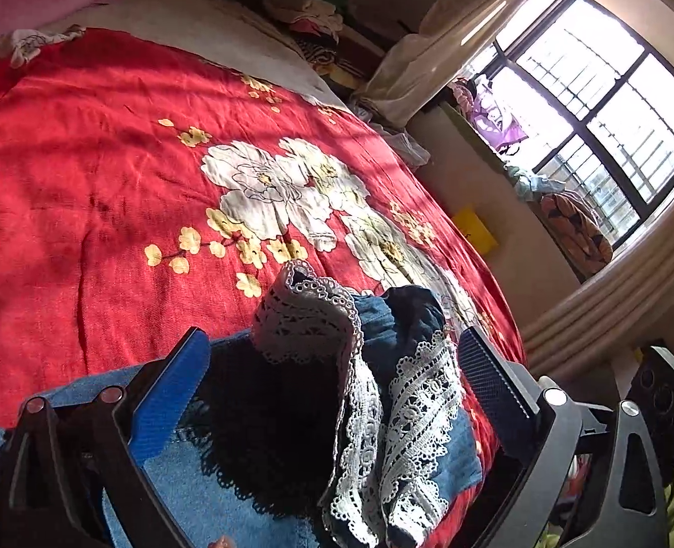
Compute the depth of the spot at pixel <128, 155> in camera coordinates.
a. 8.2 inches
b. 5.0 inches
a
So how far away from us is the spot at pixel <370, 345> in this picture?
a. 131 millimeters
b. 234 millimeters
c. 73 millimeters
b
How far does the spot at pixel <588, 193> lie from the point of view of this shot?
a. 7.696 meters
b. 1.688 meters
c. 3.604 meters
b
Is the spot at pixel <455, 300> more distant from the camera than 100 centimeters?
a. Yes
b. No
b
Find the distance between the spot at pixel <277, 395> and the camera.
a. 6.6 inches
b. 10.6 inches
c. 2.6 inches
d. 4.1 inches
a
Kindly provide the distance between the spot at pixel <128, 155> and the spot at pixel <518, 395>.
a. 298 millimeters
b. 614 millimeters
a
